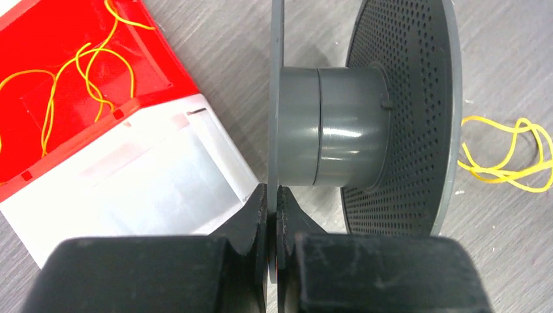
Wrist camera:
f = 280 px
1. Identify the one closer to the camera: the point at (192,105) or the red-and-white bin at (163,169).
The point at (192,105)
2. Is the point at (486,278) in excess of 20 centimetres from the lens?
Yes
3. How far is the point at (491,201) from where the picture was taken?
29.4 centimetres
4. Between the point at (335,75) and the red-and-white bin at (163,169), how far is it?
21.2 centimetres
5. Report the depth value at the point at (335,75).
16.4 centimetres
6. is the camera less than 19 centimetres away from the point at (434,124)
Yes
